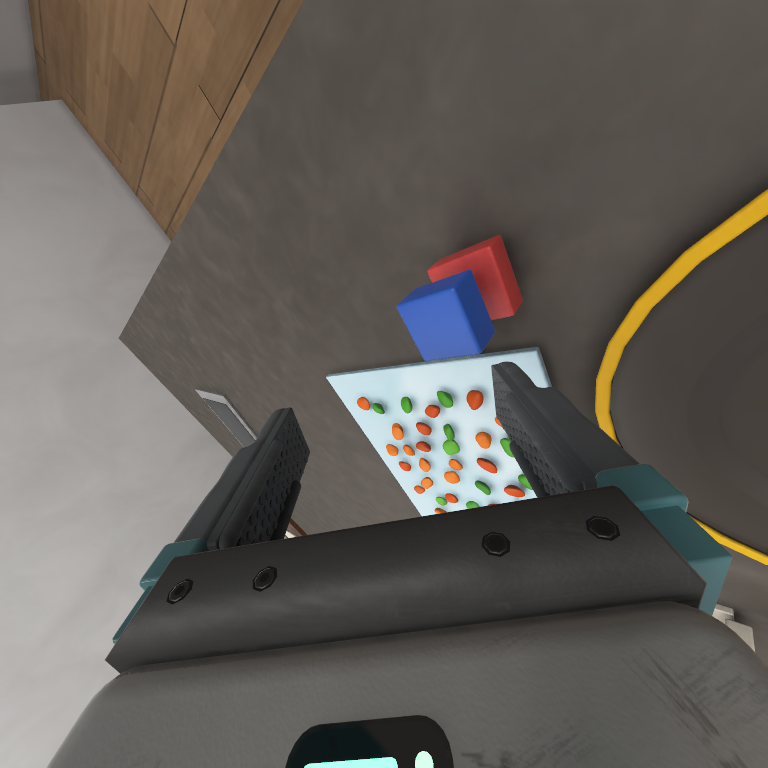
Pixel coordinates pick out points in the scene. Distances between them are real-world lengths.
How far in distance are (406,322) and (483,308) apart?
48mm

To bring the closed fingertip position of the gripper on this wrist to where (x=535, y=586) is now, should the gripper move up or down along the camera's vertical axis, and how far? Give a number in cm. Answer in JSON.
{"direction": "down", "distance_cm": 1.7}

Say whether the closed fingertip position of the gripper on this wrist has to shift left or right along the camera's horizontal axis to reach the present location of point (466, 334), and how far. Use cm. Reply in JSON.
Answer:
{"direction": "right", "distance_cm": 4.3}

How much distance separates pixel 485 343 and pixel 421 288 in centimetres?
5.4

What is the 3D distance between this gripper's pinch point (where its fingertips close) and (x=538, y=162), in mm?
168

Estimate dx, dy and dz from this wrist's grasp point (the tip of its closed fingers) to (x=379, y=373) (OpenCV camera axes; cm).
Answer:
(-1.0, -2.6, 23.3)

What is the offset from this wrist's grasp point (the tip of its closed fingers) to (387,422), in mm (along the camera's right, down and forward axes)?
(0, 42, 296)

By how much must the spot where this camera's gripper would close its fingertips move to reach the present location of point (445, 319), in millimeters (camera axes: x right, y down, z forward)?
(31, -51, 32)

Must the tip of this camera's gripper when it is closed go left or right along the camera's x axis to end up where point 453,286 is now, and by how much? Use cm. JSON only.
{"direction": "right", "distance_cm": 3.3}

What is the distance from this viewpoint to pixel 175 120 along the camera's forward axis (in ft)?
4.443

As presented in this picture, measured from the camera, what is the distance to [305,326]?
425 millimetres

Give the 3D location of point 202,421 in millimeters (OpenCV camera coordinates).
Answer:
(-729, 151, 1268)

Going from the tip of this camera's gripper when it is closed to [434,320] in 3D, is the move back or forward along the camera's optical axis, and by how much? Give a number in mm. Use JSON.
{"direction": "forward", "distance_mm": 37}

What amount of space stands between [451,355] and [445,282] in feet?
0.146

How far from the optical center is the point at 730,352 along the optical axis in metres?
0.180

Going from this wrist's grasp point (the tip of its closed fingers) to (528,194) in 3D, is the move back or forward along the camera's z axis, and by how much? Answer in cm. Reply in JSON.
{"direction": "forward", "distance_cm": 4.3}

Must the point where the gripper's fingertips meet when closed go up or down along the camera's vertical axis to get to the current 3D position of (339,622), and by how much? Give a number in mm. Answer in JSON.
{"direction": "down", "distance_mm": 24}

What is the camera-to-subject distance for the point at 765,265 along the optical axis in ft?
0.490

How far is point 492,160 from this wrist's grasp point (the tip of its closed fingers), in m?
0.169

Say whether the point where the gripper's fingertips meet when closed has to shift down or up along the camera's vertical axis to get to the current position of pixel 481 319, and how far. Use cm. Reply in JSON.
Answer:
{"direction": "up", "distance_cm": 5.2}
